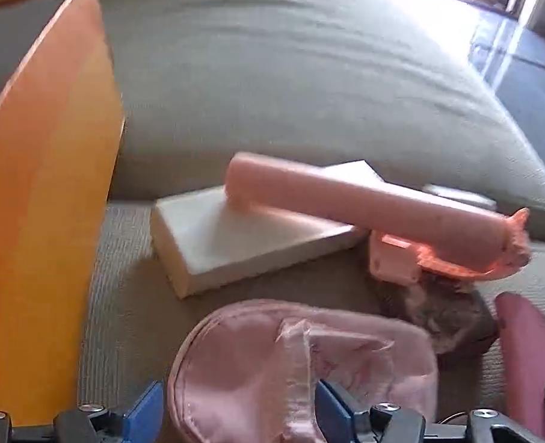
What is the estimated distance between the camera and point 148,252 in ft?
0.863

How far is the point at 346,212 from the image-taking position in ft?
0.785

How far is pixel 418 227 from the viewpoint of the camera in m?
0.231

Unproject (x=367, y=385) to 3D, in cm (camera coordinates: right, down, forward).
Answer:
(4.2, 6.9, 18.2)

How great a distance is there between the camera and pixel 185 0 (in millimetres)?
523

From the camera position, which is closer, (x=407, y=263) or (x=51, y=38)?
(x=51, y=38)

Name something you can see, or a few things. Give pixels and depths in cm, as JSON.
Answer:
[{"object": "handheld fan", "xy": [365, 204], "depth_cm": 23.6}, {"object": "soft pouch", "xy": [301, 386], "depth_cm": 17.4}, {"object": "sofa", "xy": [288, 59], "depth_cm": 43.9}, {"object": "box", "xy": [11, 266], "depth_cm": 14.3}, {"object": "flat slab", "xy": [239, 235], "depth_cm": 24.7}]

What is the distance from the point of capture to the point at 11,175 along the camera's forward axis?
0.145m

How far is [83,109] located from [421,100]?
33.7 cm

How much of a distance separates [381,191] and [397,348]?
8.5cm

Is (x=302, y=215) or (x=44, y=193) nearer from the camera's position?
(x=44, y=193)

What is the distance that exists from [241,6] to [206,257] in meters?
0.410

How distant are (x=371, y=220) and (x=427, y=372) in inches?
3.39

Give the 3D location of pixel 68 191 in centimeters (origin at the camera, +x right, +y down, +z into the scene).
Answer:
(-9.9, -1.7, 20.5)

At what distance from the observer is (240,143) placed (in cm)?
34.0

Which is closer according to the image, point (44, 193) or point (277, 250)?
point (44, 193)

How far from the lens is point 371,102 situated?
1.349ft

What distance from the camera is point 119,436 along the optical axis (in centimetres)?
8.9
